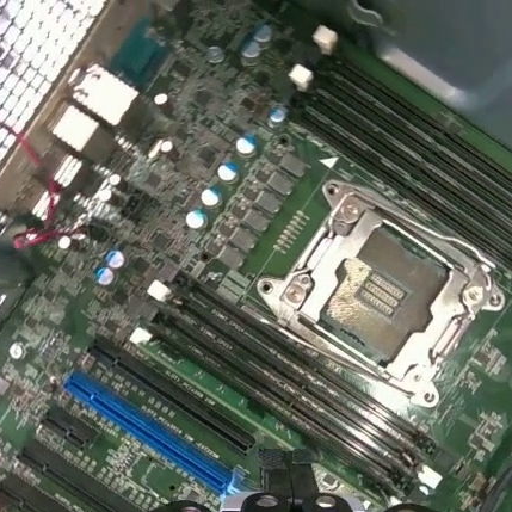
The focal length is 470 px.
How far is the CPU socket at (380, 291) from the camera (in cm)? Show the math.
Physical size ≈ 7.6 cm
Edges: (341, 363), (419, 224)
Size in the image = sqrt((419 - 341)^2 + (363 - 224)^2) = 159 px
Distance from the camera = focal length * physical size / size in the image = 470 * 7.6 / 159 = 22.5 cm
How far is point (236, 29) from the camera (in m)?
0.223
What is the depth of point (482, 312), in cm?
22.5
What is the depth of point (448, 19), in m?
0.177
